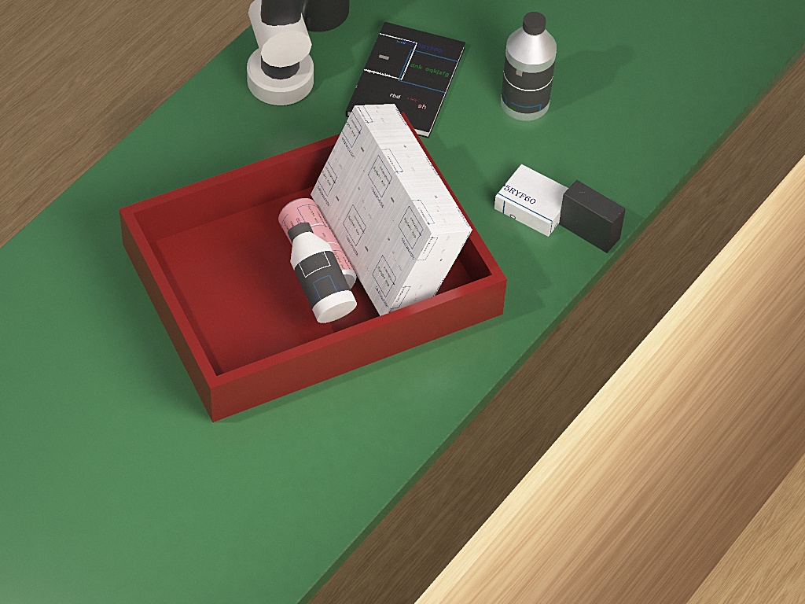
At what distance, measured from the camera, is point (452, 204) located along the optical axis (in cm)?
279.2

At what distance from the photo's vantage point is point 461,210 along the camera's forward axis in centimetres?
288.7

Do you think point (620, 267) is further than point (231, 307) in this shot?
Yes

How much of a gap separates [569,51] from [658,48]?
125mm

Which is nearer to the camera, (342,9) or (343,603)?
(342,9)

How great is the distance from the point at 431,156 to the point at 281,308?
0.923 feet

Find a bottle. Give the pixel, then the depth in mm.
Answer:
[528, 69], 2994 mm

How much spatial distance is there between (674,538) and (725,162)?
1.088m

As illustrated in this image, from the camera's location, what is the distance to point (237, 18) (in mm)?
4273

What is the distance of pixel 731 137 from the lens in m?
4.142

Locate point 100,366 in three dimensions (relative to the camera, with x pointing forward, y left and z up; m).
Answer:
(2.817, 0.376, -0.081)

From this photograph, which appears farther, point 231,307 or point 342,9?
point 342,9

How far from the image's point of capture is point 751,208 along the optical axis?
404.5 centimetres

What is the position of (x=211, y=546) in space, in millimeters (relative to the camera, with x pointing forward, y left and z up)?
(2672, 226, -289)

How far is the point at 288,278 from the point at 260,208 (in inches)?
4.73

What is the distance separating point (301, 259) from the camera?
9.200 feet

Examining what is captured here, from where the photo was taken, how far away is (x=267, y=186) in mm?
2950

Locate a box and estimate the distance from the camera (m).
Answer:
(531, 200), 2.960 m

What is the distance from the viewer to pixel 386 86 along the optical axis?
308.8 cm
